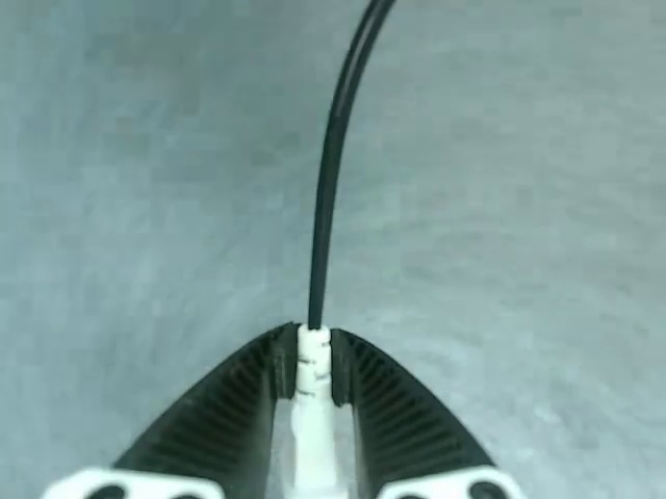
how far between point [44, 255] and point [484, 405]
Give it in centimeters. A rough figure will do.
Just about 17 cm.
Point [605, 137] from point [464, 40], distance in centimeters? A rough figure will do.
roughly 6 cm
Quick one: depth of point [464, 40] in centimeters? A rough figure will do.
It's about 17 cm away.
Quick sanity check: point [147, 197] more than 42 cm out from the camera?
no
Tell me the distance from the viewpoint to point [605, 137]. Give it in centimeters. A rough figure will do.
Estimated at 17 cm.
